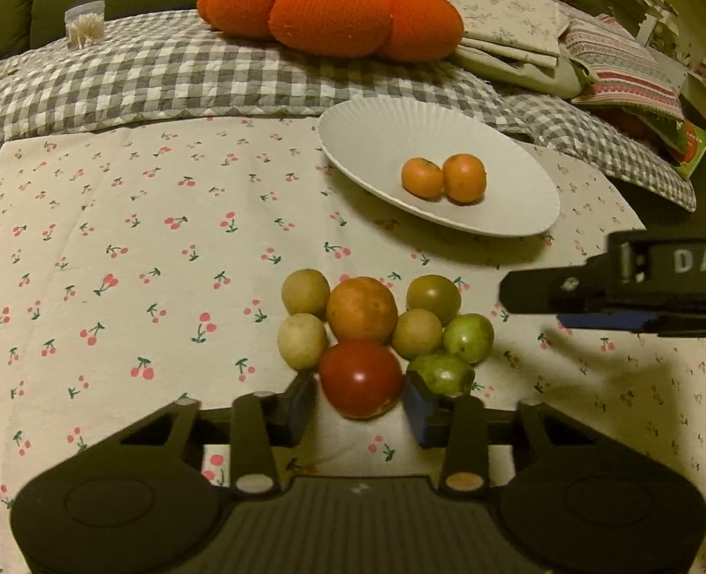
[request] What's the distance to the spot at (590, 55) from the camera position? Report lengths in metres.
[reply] Somewhere near 0.463 m.
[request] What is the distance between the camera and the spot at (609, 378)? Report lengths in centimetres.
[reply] Maybe 20.1 cm.
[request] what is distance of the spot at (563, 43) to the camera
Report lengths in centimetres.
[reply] The camera is 50.3 cm from the spot at (563, 43).
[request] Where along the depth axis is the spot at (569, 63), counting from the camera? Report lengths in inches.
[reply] 18.2 in.
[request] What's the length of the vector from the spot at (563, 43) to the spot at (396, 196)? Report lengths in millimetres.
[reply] Estimated: 630 mm.
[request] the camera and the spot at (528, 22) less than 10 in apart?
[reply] No.
